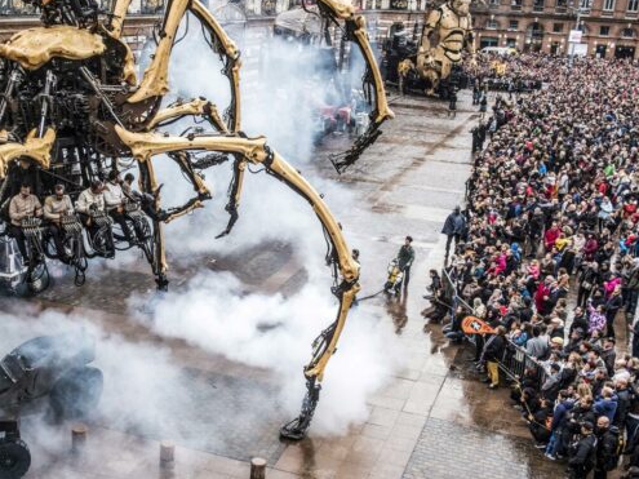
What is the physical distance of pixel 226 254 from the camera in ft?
78.2

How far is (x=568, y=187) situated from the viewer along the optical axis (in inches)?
1200

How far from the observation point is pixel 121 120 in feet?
41.2

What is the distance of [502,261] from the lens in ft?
69.0

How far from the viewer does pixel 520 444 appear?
606 inches

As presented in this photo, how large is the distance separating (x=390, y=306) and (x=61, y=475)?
10334 mm

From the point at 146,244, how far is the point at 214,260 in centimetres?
922

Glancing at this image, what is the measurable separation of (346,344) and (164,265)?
412cm

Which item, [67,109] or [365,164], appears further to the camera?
[365,164]

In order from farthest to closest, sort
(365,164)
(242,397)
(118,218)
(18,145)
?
(365,164), (242,397), (118,218), (18,145)

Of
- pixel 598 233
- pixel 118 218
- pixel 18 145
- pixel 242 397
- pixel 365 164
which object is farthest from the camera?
pixel 365 164

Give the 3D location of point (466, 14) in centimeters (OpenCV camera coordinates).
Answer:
(978, -1500, 5962)

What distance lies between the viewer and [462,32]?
196 ft

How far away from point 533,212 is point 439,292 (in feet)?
21.5

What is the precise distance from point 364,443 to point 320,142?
91.6ft

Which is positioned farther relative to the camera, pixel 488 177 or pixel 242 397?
pixel 488 177

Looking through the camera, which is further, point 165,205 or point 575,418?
point 165,205

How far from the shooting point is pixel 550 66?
7393cm

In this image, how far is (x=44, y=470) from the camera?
42.7ft

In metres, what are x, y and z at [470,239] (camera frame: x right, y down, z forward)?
(4.03, 0.00, 24.03)

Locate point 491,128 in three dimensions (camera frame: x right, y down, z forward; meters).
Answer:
(8.77, -5.70, 45.99)

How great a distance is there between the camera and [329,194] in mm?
31878

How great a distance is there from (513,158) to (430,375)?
17.0m
